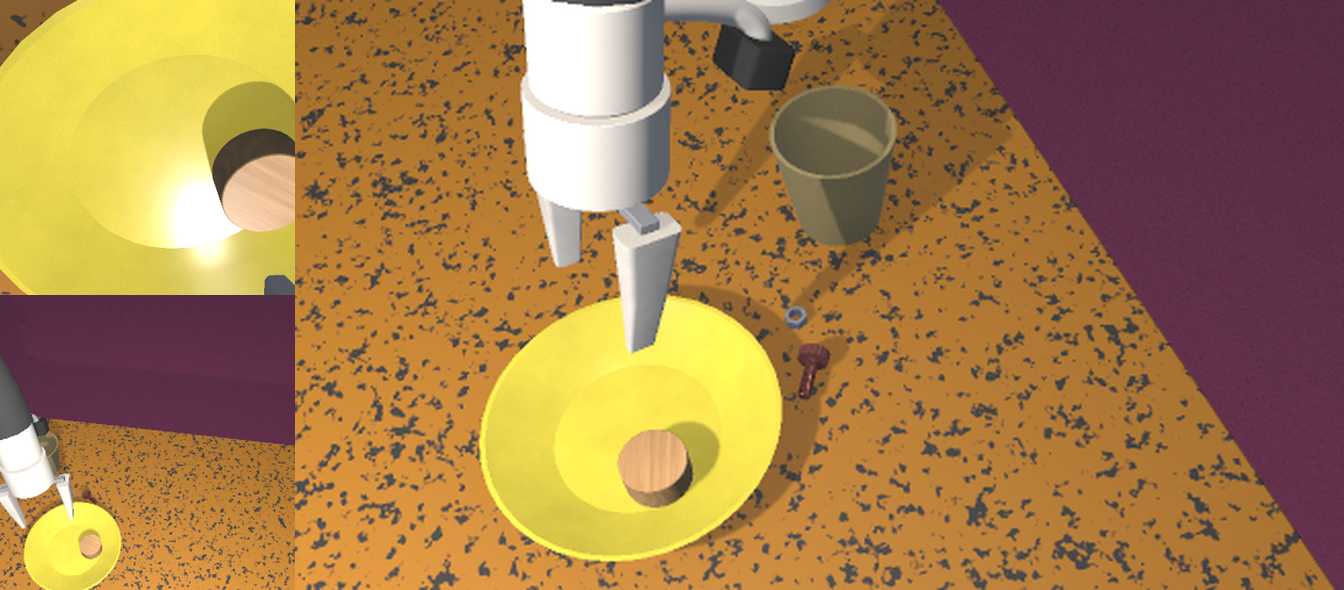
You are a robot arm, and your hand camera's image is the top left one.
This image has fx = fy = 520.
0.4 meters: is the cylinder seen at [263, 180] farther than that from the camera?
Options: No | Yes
No
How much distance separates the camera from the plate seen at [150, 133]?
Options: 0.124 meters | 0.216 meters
0.216 meters
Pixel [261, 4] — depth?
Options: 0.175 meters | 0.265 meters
0.175 meters
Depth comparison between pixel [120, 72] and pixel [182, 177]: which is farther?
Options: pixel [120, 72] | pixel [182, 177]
pixel [182, 177]
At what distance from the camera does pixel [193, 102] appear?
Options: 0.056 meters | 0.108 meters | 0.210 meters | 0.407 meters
0.210 meters
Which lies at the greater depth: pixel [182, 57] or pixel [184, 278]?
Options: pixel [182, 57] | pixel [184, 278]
pixel [184, 278]
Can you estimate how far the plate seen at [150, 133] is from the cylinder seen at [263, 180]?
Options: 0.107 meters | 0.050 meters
0.050 meters
